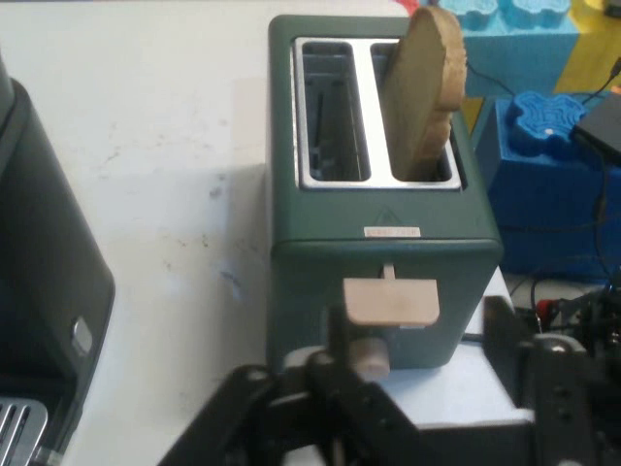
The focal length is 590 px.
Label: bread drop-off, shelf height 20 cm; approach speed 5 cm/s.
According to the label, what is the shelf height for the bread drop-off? The label gives the shelf height as 20 cm.
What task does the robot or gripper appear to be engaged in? It appears to be making toast by placing bread in the appliance and operating its lever.
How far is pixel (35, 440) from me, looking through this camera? About 0.368 m
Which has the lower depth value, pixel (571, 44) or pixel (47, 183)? Pixel (47, 183)
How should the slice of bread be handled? It should be held gently by its edges so that it is not crushed or torn.
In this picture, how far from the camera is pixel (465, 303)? About 0.352 m
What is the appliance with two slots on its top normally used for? Toasting slices of bread.
